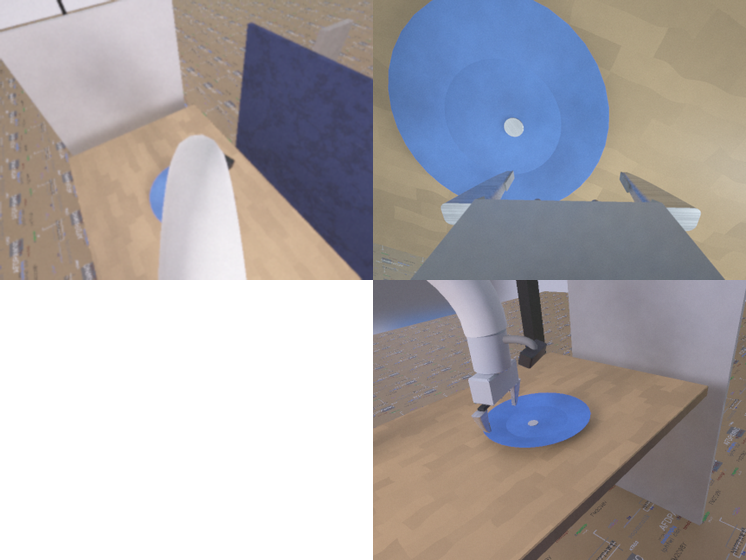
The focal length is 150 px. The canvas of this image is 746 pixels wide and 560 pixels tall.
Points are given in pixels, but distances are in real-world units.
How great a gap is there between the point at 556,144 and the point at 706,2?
7.64 inches

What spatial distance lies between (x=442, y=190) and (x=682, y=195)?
1.133ft

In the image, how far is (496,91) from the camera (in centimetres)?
17.2

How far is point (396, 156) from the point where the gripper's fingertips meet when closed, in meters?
0.24

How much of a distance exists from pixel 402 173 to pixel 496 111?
0.18 m

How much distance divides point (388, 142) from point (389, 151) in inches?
0.63

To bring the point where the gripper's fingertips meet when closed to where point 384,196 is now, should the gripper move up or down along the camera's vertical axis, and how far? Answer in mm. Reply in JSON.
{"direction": "down", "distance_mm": 56}

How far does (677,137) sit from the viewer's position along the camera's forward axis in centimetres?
18.3

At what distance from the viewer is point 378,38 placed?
16.4 centimetres

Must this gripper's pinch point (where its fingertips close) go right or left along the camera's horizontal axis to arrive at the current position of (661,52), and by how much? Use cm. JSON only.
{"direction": "right", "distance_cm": 9.4}

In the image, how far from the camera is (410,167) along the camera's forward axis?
0.22 metres

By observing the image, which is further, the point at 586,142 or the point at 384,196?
the point at 384,196

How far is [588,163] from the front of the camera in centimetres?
18.6

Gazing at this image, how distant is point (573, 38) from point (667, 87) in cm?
11.2

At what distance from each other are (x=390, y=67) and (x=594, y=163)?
9.41 inches

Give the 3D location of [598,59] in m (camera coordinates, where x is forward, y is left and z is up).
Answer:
(0.158, -0.040, 0.083)

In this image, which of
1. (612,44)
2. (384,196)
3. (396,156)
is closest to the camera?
(612,44)

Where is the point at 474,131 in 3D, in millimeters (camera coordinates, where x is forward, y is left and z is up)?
(191, 105, 11)

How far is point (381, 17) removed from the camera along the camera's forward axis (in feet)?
0.51

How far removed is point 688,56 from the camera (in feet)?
0.50

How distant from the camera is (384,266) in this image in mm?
1408

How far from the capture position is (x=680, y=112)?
0.17 meters

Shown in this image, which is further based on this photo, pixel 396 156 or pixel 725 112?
pixel 396 156

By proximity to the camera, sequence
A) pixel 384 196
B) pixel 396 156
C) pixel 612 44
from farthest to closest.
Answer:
pixel 384 196, pixel 396 156, pixel 612 44

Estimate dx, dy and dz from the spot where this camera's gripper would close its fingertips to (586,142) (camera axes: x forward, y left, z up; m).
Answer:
(0.029, -0.025, 0.031)

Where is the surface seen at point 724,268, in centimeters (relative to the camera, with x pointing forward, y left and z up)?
(25.8, -27.6, -21.5)

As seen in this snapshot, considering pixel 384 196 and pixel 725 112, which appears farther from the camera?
pixel 384 196
